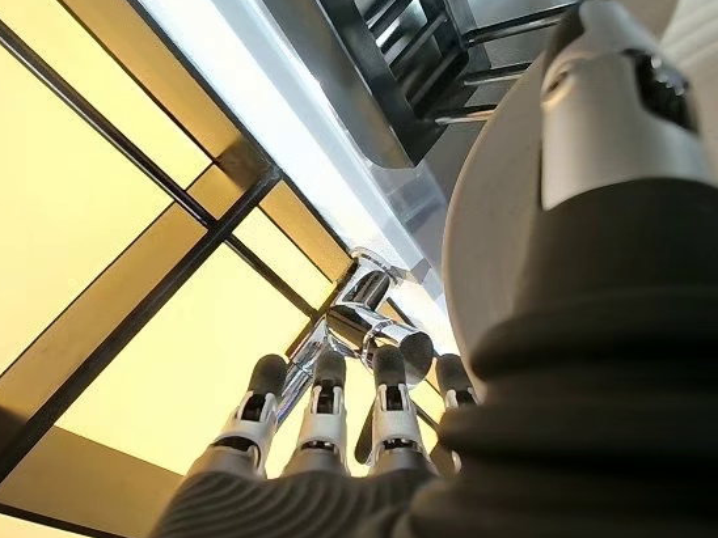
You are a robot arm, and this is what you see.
<question>Compare the depth of the spot at [415, 350] and the spot at [233, 502]. Which is farther?</question>
<answer>The spot at [415, 350].</answer>
<question>Depth check: which is nearer the camera, the spot at [151, 500] or the spot at [545, 373]?</question>
<answer>The spot at [545, 373].</answer>
<question>how about the spot at [443, 195], is it farther than 16 inches from the camera</question>
<answer>Nope.</answer>
<question>Answer this for the image: the spot at [438, 225] closer to the camera than the spot at [244, 444]?</question>
<answer>Nope.</answer>
